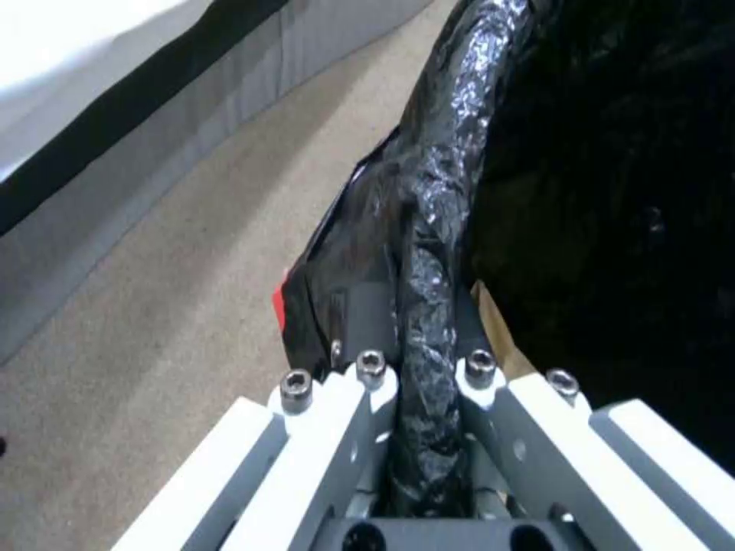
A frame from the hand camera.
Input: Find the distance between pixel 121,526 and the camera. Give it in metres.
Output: 0.402 metres
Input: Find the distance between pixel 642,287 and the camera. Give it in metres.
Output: 0.214 metres
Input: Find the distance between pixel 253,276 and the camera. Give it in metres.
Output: 0.570 metres
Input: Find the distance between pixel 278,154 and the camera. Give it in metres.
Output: 0.704 metres
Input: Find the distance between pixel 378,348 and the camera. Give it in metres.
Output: 0.094 metres
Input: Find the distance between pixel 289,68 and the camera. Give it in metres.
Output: 0.745 metres
